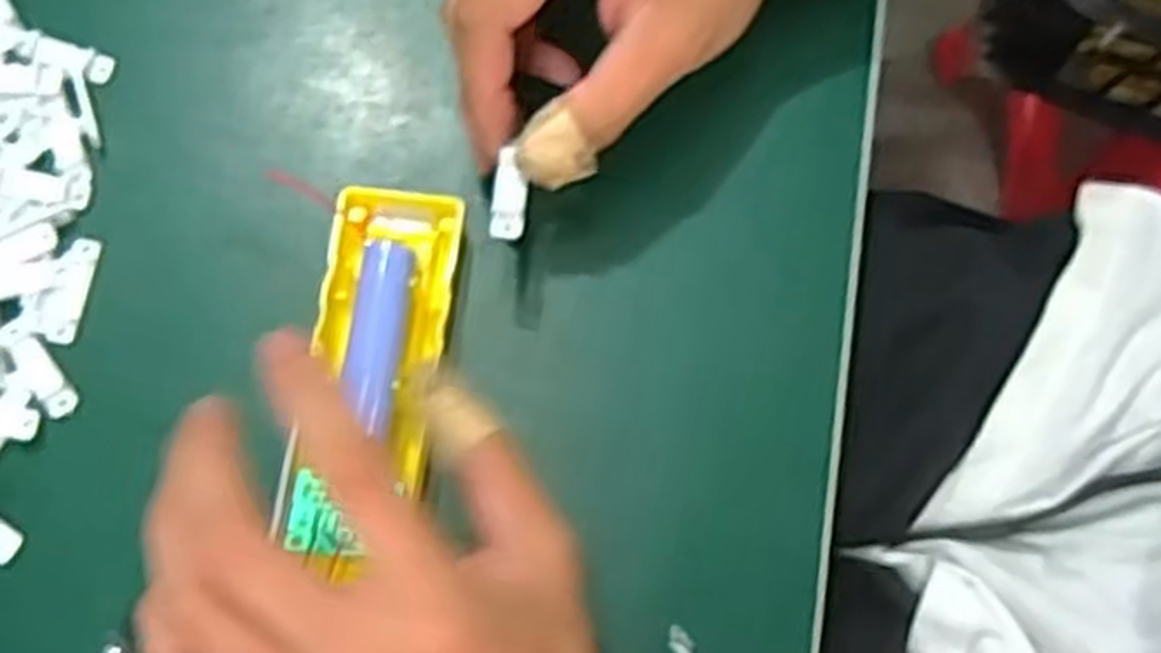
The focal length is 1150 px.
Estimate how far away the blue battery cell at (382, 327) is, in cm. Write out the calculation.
Edges: (398, 240), (363, 428)
Actual size: about 6.3 cm
Size in the image = sqrt((398 - 363)^2 + (428 - 240)^2) = 191 px
Distance = focal length * actual size / size in the image = 1150 * 6.3 / 191 = 37.9 cm
